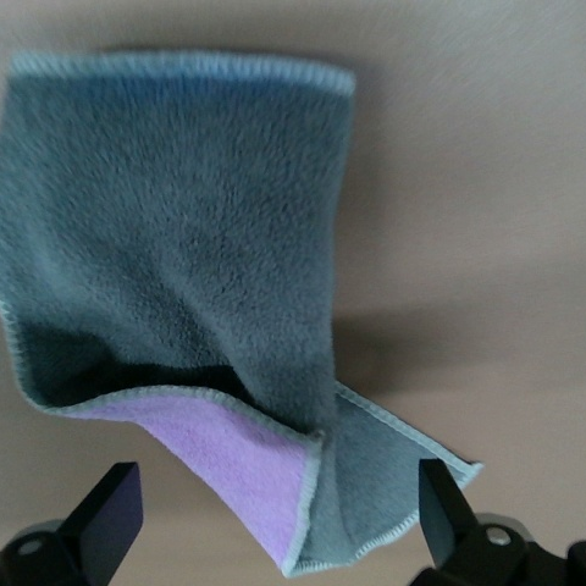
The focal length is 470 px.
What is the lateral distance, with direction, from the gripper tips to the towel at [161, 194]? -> left: 3.9 cm
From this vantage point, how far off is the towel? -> 15.5 cm
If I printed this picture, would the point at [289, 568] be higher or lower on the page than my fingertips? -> lower
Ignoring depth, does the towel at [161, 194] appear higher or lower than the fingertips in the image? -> higher
